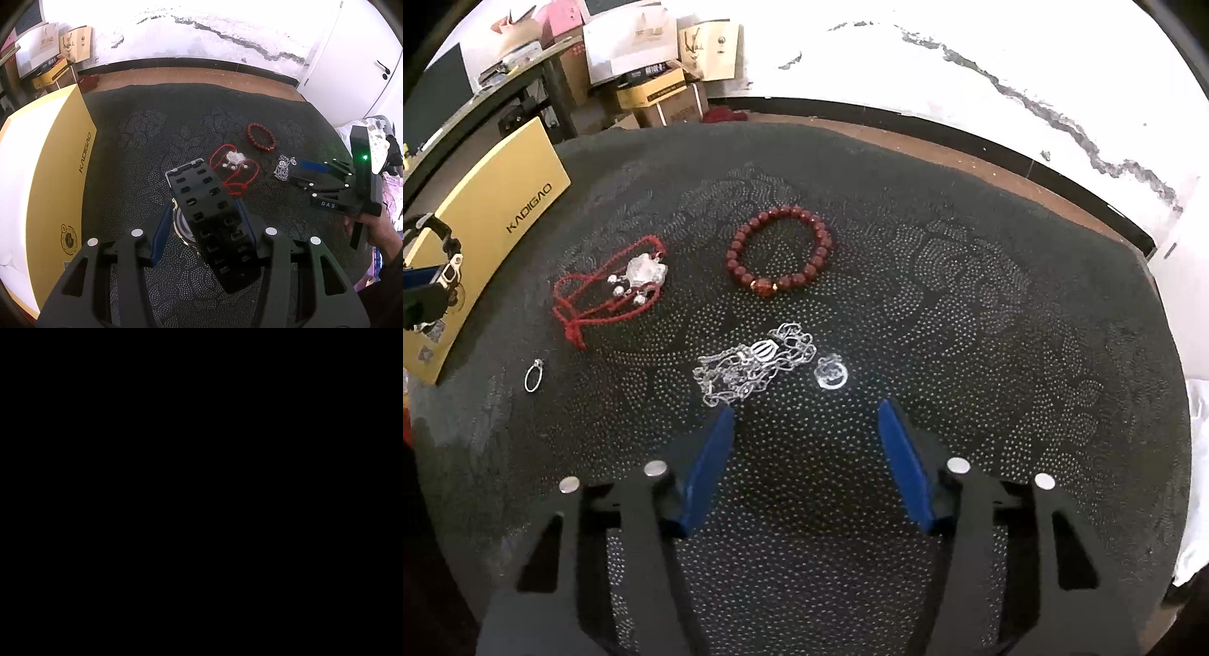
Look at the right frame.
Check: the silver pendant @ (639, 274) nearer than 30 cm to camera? Yes
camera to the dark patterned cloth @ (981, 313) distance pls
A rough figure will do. That's 14 cm.
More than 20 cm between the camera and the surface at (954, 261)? No
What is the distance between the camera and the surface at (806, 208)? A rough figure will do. About 19 cm from the camera.
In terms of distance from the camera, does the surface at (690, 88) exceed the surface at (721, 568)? Yes
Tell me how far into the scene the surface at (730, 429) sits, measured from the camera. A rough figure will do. 11 cm.
